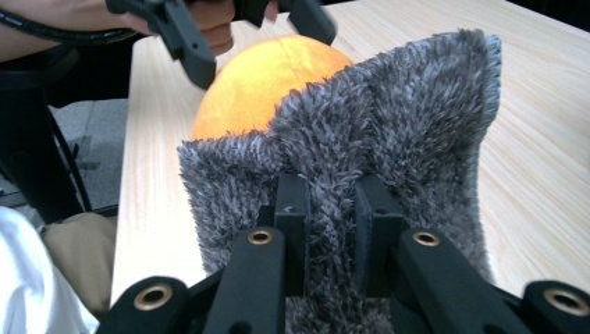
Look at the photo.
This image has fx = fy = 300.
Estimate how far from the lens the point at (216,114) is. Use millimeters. It's 123 millimeters away.
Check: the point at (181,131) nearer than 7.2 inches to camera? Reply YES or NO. NO
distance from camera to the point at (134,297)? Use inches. 2.3 inches from the camera.
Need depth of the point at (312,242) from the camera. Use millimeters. It's about 86 millimeters away.
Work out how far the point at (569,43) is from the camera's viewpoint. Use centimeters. Maybe 39.3 centimeters.
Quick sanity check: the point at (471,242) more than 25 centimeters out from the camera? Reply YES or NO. NO
